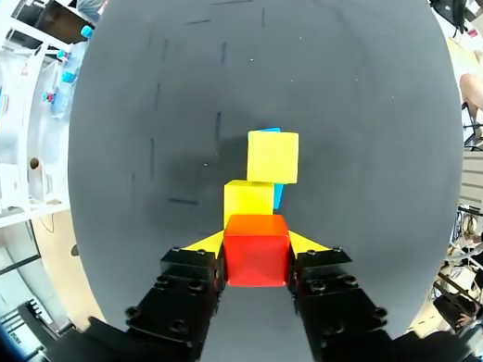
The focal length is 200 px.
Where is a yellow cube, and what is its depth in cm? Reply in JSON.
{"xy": [272, 157], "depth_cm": 11.6}
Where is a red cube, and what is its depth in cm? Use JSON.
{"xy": [256, 238], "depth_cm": 8.7}
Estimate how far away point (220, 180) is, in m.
0.209
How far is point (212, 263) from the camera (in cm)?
7.2
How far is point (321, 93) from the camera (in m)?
0.199
